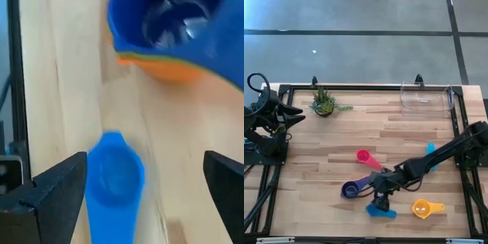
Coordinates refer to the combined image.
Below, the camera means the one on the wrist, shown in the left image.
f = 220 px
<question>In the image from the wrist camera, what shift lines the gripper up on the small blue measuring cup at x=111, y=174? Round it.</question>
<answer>Left by 2 cm / down by 5 cm.</answer>
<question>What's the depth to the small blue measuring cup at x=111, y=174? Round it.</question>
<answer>18 cm.</answer>
